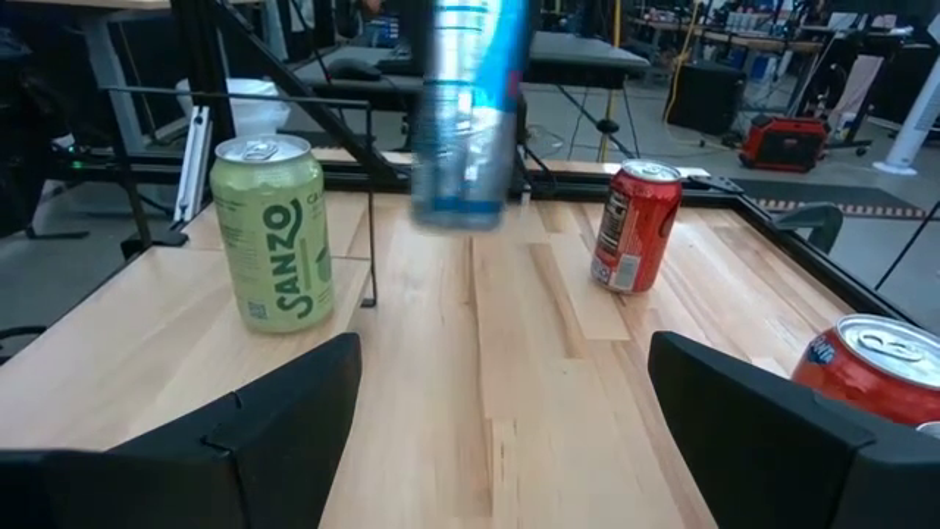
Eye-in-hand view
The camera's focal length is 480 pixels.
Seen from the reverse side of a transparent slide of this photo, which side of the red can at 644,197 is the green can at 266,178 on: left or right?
right
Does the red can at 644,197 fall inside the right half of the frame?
yes
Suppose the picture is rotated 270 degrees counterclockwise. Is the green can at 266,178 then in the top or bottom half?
top
